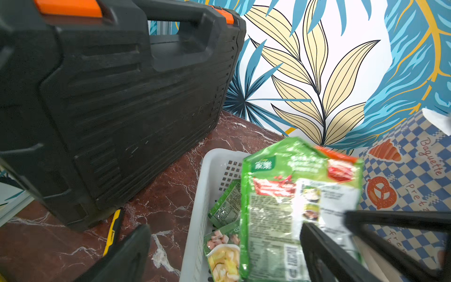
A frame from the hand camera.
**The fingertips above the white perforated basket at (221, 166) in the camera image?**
No.

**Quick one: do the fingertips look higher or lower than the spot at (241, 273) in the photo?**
The fingertips are higher in the photo.

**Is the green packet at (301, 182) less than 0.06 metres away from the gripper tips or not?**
no

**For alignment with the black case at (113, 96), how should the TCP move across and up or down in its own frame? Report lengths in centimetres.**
In the gripper's own frame, pointing the fingers straight at the black case at (113, 96) calls for a shift of 10.9 centimetres left and 5.5 centimetres up.

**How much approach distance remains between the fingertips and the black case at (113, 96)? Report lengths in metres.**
Still 0.093 metres.

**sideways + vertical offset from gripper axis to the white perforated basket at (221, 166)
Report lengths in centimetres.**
It's 0.7 centimetres left and 9.6 centimetres down in the gripper's frame.

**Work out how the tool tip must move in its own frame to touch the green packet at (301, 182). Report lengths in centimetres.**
The fingertips will meet the green packet at (301, 182) after a gripper-frame move of 8.5 centimetres right, 3.1 centimetres down and 7.5 centimetres forward.

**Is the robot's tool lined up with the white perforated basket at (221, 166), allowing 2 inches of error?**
no

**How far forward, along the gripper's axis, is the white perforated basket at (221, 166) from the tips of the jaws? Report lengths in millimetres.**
About 194 millimetres.

